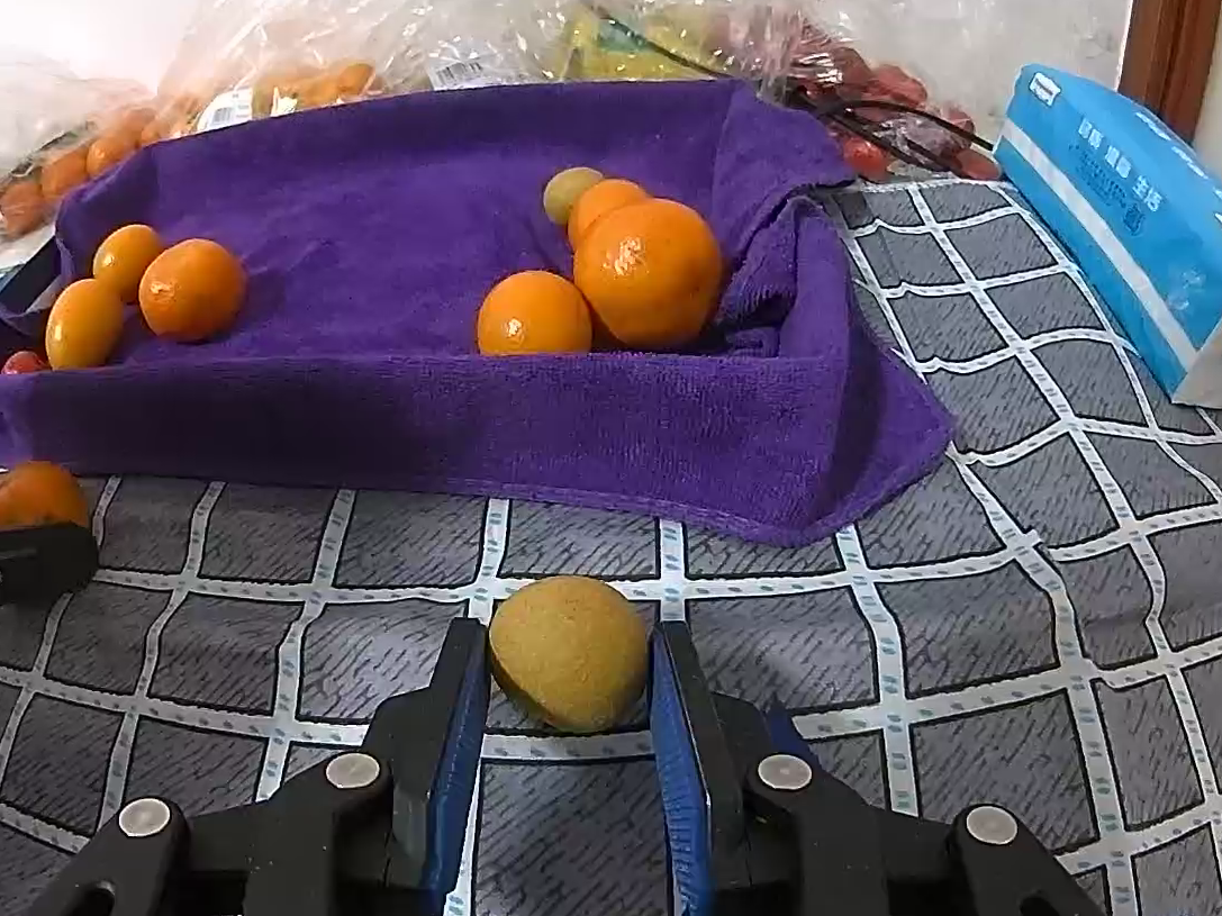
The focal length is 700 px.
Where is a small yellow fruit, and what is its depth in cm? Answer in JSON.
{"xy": [570, 645], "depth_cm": 10.9}
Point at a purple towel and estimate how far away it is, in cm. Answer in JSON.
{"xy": [377, 219], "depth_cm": 27.4}
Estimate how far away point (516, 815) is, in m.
0.119
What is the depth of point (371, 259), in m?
0.252
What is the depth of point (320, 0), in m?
0.332
